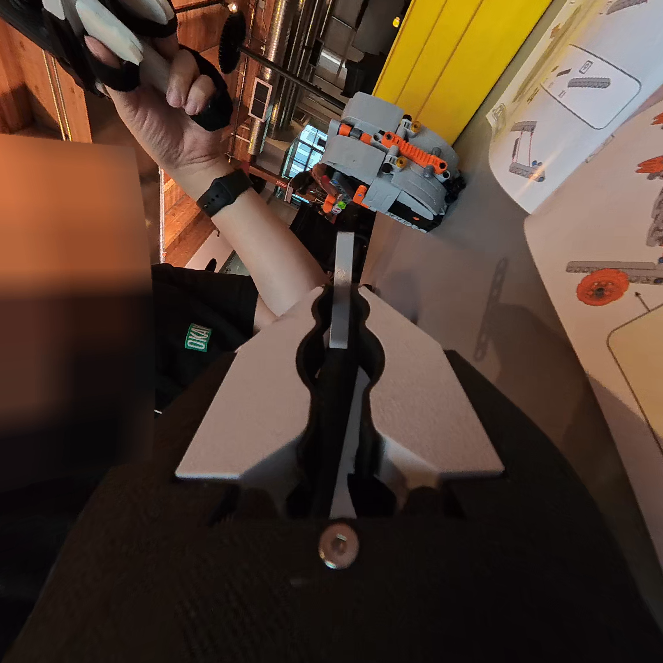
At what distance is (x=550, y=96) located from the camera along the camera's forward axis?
150 mm

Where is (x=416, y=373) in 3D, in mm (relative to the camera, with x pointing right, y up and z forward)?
(22, -11, 87)

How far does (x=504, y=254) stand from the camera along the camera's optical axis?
0.175 meters

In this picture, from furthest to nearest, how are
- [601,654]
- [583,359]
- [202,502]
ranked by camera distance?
1. [583,359]
2. [202,502]
3. [601,654]

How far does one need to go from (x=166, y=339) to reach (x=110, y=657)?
1.263 feet

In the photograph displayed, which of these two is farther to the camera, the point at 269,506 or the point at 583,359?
the point at 583,359

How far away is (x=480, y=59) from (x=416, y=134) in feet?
0.382

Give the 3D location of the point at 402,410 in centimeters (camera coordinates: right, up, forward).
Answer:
(1.7, -1.8, 7.7)

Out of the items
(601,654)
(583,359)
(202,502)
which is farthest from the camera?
(583,359)

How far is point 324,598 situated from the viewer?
4.7cm

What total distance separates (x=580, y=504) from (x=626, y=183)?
0.353 ft

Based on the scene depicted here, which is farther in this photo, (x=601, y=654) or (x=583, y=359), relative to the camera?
(x=583, y=359)

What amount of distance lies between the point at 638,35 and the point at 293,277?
0.330 meters

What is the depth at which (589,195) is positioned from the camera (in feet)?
0.386

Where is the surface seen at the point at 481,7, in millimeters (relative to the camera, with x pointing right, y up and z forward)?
(123, 267, 254)

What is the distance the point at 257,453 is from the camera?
0.070m

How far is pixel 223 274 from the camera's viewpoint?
18.52 inches

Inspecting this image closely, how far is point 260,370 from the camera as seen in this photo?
9.0 cm

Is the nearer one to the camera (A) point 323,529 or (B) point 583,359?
(A) point 323,529

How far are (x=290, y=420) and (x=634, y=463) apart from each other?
0.087m

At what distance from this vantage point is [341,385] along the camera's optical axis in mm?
337

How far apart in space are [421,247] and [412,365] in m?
0.250

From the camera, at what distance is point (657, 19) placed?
0.111 m
